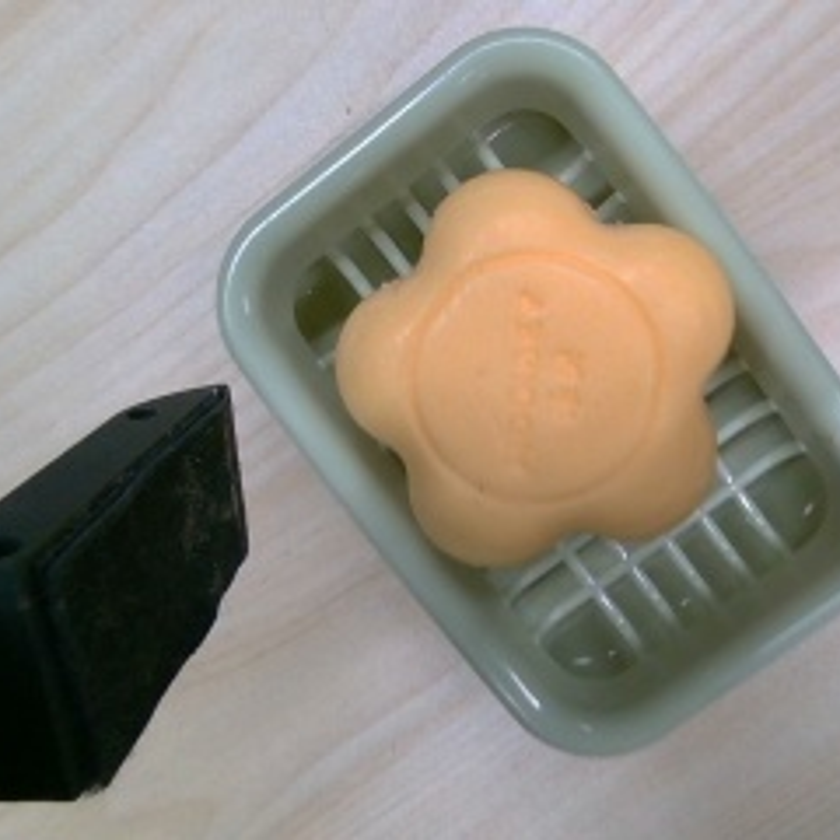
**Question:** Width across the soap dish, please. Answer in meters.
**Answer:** 0.084m

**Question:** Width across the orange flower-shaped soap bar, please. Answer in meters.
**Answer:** 0.060m

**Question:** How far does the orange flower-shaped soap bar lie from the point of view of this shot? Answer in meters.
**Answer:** 0.114m

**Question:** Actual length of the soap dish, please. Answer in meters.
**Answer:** 0.119m

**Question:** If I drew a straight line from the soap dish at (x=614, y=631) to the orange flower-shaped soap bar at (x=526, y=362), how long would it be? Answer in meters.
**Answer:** 0.069m

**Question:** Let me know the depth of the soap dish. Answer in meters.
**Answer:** 0.156m

